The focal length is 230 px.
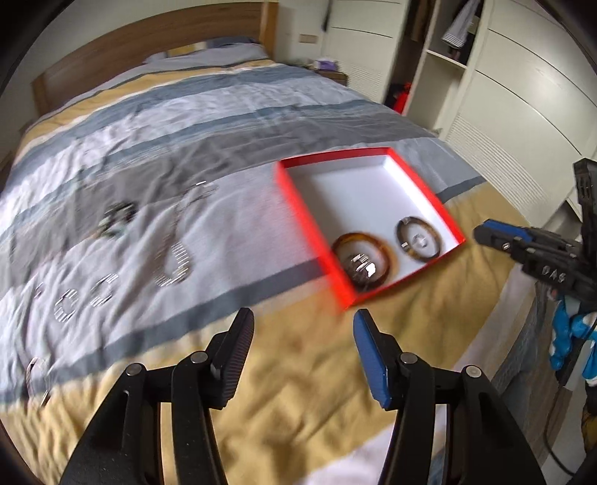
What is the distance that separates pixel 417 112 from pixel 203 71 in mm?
1399

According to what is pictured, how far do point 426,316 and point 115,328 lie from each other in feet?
1.138

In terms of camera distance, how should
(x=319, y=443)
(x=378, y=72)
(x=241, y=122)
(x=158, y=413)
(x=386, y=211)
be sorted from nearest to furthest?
(x=158, y=413)
(x=319, y=443)
(x=386, y=211)
(x=241, y=122)
(x=378, y=72)

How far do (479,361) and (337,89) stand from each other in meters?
0.906

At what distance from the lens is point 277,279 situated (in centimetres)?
24.1

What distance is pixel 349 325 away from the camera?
8.70 inches

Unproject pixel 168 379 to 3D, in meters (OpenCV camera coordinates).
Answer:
(-0.049, 0.045, 0.063)

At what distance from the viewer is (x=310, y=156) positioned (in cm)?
30.6

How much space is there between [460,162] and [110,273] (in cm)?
75.9

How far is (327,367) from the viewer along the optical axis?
19.3 centimetres

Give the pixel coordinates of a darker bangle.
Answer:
(418, 239)

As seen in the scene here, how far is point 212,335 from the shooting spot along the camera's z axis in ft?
0.644

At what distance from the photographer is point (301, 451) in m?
0.146

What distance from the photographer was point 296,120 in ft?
1.550

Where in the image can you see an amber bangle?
[361,261]

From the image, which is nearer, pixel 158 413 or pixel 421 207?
pixel 158 413

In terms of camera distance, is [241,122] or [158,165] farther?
[241,122]

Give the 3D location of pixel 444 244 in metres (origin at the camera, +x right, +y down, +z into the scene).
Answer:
(0.209, -0.013, 0.295)

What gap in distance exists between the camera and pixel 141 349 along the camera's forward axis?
17.1 cm

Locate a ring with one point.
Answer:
[37, 369]
